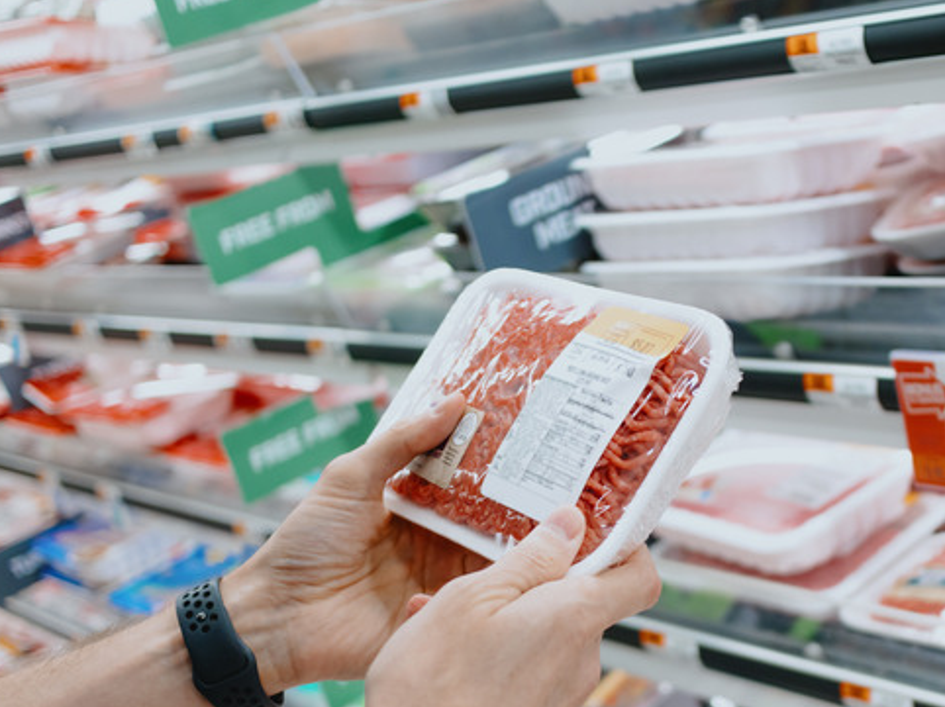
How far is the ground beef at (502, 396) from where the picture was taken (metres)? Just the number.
1.027
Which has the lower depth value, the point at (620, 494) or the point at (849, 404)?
point at (620, 494)
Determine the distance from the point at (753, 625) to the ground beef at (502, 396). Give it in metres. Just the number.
0.403
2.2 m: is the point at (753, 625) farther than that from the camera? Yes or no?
no
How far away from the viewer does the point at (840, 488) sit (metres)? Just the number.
1.443
